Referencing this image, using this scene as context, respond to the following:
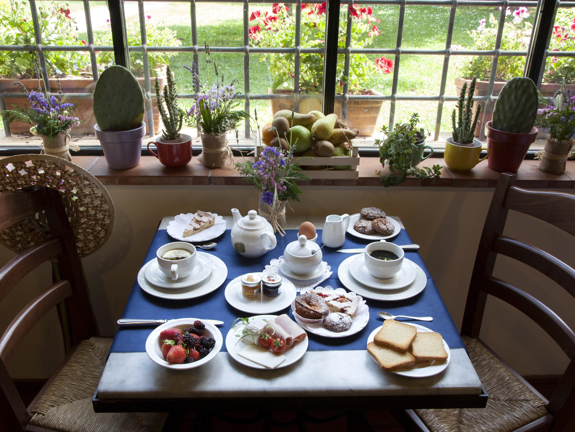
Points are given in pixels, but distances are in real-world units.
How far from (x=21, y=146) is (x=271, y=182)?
4.24 feet

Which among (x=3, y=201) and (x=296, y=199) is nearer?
(x=3, y=201)

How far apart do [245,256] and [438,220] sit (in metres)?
0.97

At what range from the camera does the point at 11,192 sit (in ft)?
4.02

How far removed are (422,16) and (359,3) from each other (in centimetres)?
28

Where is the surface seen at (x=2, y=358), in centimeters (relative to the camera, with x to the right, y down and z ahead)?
(-73, 37, 112)

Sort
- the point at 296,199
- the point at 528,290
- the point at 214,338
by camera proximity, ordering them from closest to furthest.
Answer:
the point at 214,338 < the point at 296,199 < the point at 528,290

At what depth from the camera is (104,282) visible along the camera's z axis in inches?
78.8

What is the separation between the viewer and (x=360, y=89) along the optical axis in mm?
1995

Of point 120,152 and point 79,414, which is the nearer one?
point 79,414

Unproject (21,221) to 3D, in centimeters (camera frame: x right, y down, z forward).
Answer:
(-94, 2, 154)

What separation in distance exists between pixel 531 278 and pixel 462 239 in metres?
0.36

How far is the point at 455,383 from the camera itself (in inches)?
40.2

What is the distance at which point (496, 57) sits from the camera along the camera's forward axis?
6.49 feet

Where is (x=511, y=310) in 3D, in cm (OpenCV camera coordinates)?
(105, 44, 208)

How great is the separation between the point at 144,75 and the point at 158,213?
2.00 feet

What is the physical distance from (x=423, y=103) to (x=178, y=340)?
1.56 metres

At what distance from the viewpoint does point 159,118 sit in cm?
205

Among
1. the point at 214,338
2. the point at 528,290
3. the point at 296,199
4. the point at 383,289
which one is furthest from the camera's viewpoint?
the point at 528,290

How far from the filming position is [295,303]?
121 cm

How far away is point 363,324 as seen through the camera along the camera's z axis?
1180 mm

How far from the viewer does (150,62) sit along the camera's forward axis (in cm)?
191
